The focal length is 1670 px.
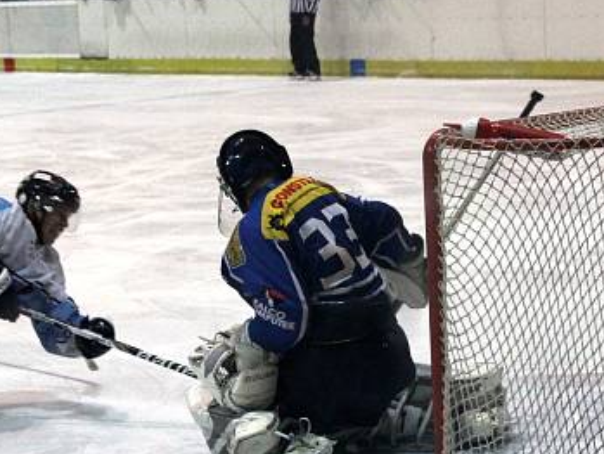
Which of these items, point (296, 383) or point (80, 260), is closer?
point (296, 383)

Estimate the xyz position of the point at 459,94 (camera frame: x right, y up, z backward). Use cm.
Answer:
(151, 127, -1617)

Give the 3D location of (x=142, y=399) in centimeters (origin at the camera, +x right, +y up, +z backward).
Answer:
(-53, -57, -554)

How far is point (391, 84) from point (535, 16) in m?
1.67

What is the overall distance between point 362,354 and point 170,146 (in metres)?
8.74

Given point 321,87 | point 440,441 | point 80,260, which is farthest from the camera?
point 321,87

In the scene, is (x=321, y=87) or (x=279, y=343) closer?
(x=279, y=343)

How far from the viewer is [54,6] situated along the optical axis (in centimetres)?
2337

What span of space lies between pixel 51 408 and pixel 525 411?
1.97 m

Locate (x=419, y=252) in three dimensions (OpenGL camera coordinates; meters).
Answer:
(0.32, -0.07, -4.56)

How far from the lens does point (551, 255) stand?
401cm

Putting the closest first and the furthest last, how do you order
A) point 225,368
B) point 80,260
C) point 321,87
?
point 225,368 < point 80,260 < point 321,87

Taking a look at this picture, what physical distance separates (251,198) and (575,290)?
882 millimetres

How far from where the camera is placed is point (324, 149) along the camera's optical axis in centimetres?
1202

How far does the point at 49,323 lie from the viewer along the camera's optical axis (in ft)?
17.8

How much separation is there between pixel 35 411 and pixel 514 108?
931 centimetres

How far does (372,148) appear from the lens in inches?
472

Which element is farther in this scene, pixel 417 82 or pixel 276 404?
pixel 417 82

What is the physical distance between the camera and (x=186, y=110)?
1620cm

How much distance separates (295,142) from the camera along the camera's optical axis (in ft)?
41.3

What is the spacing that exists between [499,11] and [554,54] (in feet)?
2.91

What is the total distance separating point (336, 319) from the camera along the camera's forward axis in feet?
14.1

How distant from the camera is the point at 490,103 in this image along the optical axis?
48.8 feet
